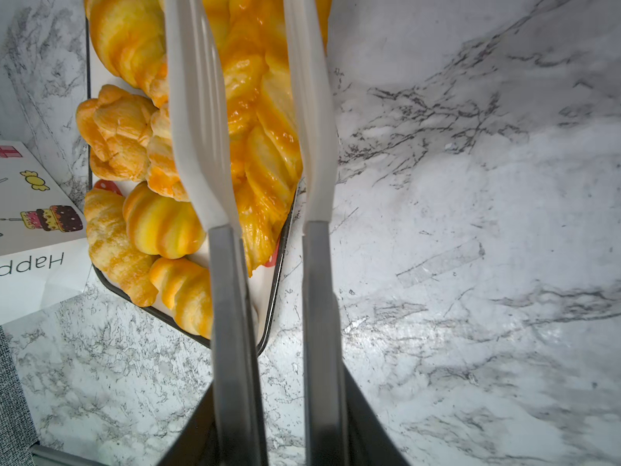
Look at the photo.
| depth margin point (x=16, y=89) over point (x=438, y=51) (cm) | 16 |
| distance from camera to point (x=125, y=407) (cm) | 38 |
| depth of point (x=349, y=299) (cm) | 23 |
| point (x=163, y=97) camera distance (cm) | 20 |
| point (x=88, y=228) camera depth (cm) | 26 |
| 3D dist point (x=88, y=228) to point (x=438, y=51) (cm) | 35 |
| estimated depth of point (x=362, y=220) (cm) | 21 |
